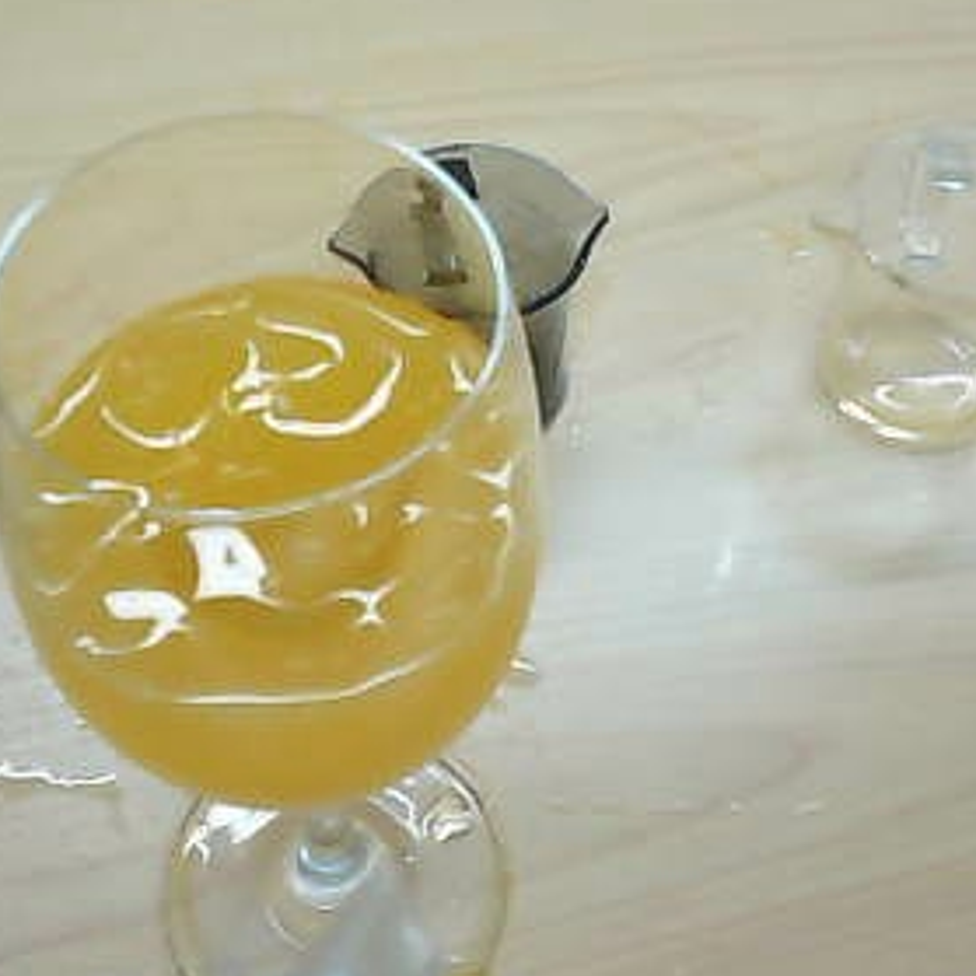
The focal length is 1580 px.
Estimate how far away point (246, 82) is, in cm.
50.4
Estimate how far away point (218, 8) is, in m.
0.525
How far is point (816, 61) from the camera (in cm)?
50.5
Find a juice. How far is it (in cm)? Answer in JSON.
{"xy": [278, 536], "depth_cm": 20.2}
